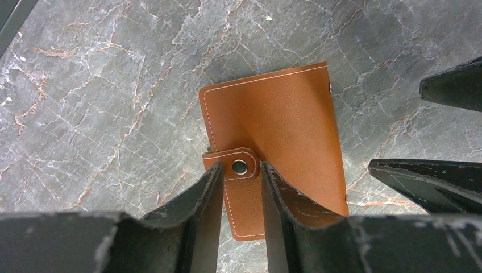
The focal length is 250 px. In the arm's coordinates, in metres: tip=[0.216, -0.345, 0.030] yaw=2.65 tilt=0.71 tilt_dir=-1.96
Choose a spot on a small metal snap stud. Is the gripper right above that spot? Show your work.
Small metal snap stud: pixel (240, 166)
Going straight down, the gripper lands at: (241, 168)
Gap right in the image ≈ -0.001 m
Gap up in the image ≈ 0.000 m
Image right, in the arm's axes = (cos(yaw), sin(yaw)) = (cos(2.65), sin(2.65)) = (-0.882, 0.472)
Image up, in the arm's axes = (-sin(yaw), cos(yaw)) = (-0.472, -0.882)
Move = gap right * image right + gap up * image up = -0.001 * (-0.882, 0.472) + 0.000 * (-0.472, -0.882) = (0.001, 0.000) m
Target = tip + move = (0.216, -0.345) + (0.001, 0.000) = (0.217, -0.345) m
Length of the move = sqrt(0.001^2 + 0.000^2) = 0.001 m
Lined up (within 0.02 m)? 0.001 < 0.02, so yes
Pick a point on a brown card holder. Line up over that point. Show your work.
Brown card holder: pixel (268, 111)
Going straight down, the gripper lands at: (241, 168)
Gap right in the image ≈ 0.016 m
Gap up in the image ≈ 0.034 m
Image right, in the arm's axes = (cos(yaw), sin(yaw)) = (cos(2.65), sin(2.65)) = (-0.882, 0.472)
Image up, in the arm's axes = (-sin(yaw), cos(yaw)) = (-0.472, -0.882)
Move = gap right * image right + gap up * image up = 0.016 * (-0.882, 0.472) + 0.034 * (-0.472, -0.882) = (-0.030, -0.022) m
Target = tip + move = (0.216, -0.345) + (-0.030, -0.022) = (0.186, -0.367) m
Length of the move = sqrt((-0.030)^2 + (-0.022)^2) = 0.037 m
Lined up before moving (within 0.02 m)? 0.037 >= 0.02, so no
